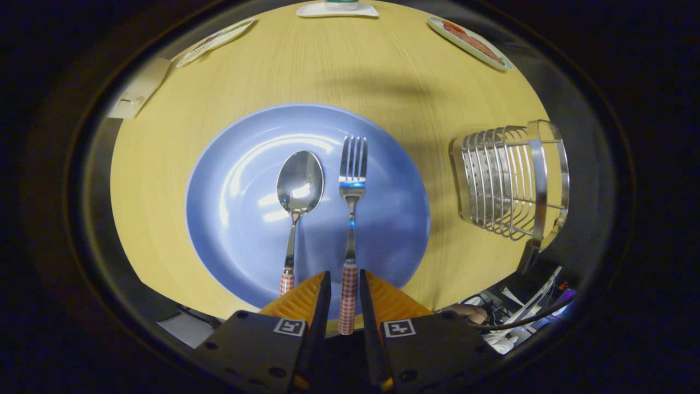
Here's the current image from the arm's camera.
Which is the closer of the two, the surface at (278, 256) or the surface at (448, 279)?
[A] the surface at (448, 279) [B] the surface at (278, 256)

B

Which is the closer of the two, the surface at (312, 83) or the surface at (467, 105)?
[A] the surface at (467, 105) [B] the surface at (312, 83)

B

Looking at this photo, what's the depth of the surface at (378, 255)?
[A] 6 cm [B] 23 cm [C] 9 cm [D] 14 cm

D

